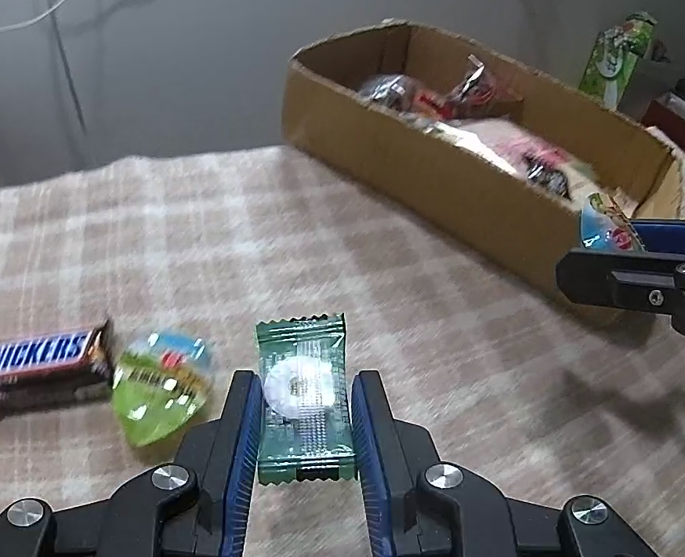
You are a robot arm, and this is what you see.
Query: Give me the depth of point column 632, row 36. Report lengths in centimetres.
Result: 71.9 cm
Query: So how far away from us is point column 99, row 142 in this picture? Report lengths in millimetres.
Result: 636 mm
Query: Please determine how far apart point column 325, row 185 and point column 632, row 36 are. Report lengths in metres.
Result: 0.822 m
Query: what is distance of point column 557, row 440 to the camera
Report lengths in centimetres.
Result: 19.6 cm
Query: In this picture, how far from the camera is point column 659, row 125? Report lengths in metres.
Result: 0.710 m
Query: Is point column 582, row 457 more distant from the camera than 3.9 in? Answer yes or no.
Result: Yes
